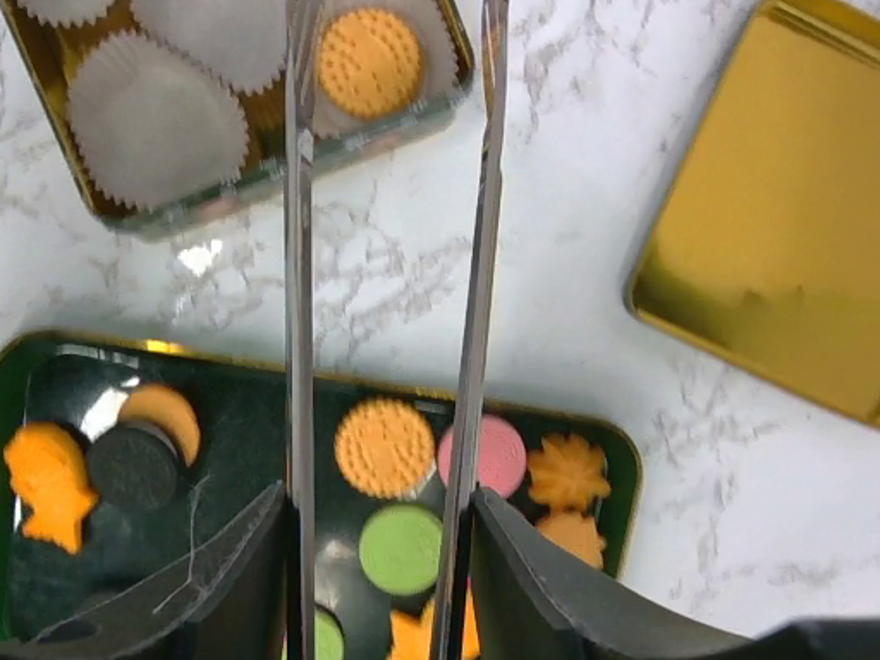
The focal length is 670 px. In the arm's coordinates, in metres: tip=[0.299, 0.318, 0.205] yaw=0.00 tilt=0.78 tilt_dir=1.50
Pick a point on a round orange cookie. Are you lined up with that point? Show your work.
Round orange cookie: pixel (384, 446)
Going straight down, the gripper lands at: (357, 419)
Gap right in the picture ≈ 0.013 m
Gap up in the picture ≈ -0.013 m
Picture right, in the arm's axes = (cos(yaw), sin(yaw)) = (cos(0.00), sin(0.00)) = (1.000, 0.000)
Picture up, in the arm's axes = (-sin(yaw), cos(yaw)) = (0.000, 1.000)
Move = gap right · picture right + gap up · picture up = 0.013 · (1.000, 0.000) + (-0.013) · (0.000, 1.000) = (0.013, -0.013) m
New position = tip + move = (0.299, 0.318) + (0.013, -0.013) = (0.312, 0.305) m
Length of the move = √(0.013² + (-0.013)²) = 0.018 m
Lined up (within 0.02 m)? 0.018 < 0.02, so yes
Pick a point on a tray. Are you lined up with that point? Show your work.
Tray: pixel (55, 377)
Going straight down, the gripper lands at: (357, 419)
Gap right in the picture ≈ -0.147 m
Gap up in the picture ≈ 0.022 m
Picture right, in the arm's axes = (cos(yaw), sin(yaw)) = (cos(0.00), sin(0.00)) = (1.000, 0.000)
Picture up, in the arm's axes = (-sin(yaw), cos(yaw)) = (0.000, 1.000)
Move = gap right · picture right + gap up · picture up = -0.147 · (1.000, 0.000) + 0.022 · (0.000, 1.000) = (-0.147, 0.022) m
New position = tip + move = (0.299, 0.318) + (-0.147, 0.022) = (0.152, 0.340) m
Length of the move = √((-0.147)² + 0.022²) = 0.149 m
Lined up (within 0.02 m)? 0.149 ≥ 0.02, so no
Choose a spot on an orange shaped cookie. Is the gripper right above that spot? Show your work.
Orange shaped cookie: pixel (568, 468)
Going straight down, the gripper lands at: (357, 419)
Gap right in the picture ≈ 0.105 m
Gap up in the picture ≈ -0.026 m
Picture right, in the arm's axes = (cos(yaw), sin(yaw)) = (cos(0.00), sin(0.00)) = (1.000, 0.000)
Picture up, in the arm's axes = (-sin(yaw), cos(yaw)) = (0.000, 1.000)
Move = gap right · picture right + gap up · picture up = 0.105 · (1.000, 0.000) + (-0.026) · (0.000, 1.000) = (0.105, -0.026) m
New position = tip + move = (0.299, 0.318) + (0.105, -0.026) = (0.404, 0.292) m
Length of the move = √(0.105² + (-0.026)²) = 0.108 m
Lined up (within 0.02 m)? 0.108 ≥ 0.02, so no
